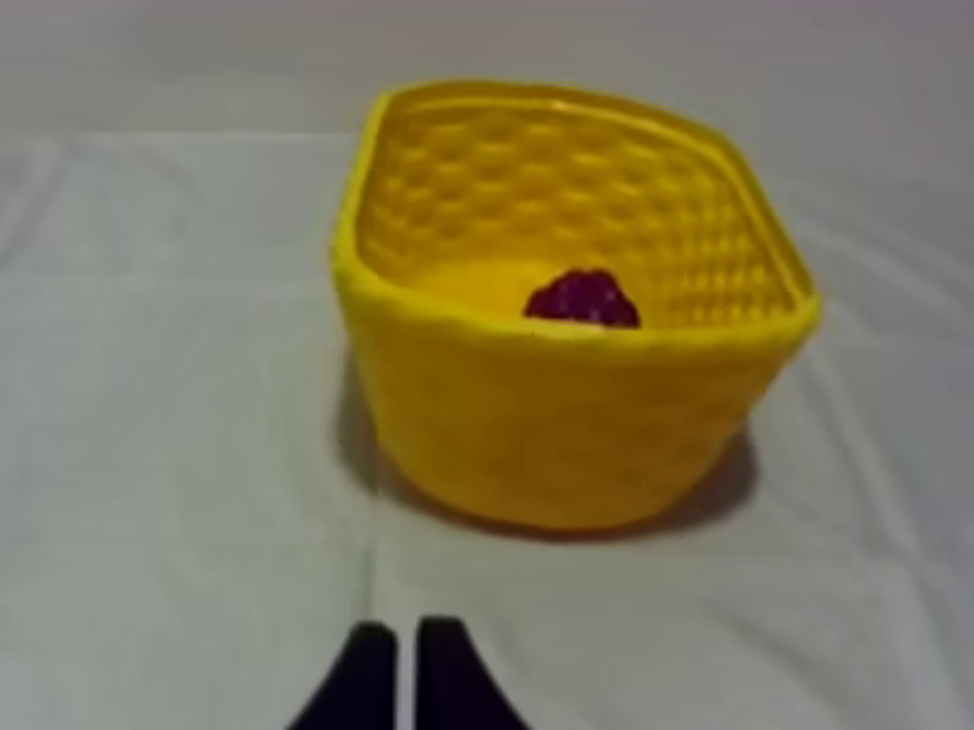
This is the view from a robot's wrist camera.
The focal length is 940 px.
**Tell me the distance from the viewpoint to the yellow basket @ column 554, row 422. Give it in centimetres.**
It's about 30.9 centimetres away.

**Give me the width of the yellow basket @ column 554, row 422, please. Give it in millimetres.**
159 millimetres wide.

